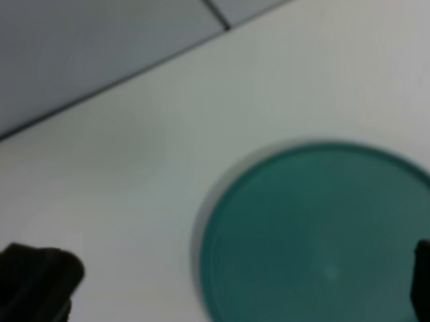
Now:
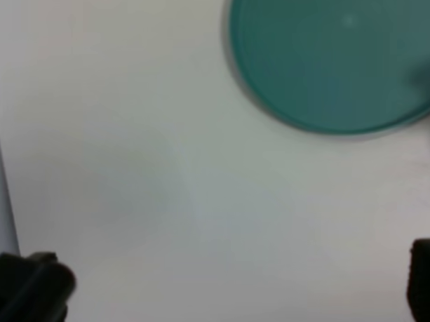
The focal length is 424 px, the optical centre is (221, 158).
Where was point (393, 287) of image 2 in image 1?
out of view
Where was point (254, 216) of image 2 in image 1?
out of view
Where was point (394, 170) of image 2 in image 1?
out of view
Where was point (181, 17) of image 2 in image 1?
[126, 262]
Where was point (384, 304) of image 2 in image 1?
out of view
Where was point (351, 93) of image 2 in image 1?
out of view
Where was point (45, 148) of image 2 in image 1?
out of view
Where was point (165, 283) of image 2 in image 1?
out of view
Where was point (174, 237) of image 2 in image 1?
out of view
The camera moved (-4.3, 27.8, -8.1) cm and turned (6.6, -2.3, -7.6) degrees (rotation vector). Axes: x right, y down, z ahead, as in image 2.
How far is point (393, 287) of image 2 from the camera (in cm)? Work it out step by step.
In image 1: out of view, so can't triangulate
Depth ≈ 37.6 cm
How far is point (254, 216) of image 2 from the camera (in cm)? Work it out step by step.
In image 1: out of view, so can't triangulate
Depth ≈ 41.1 cm
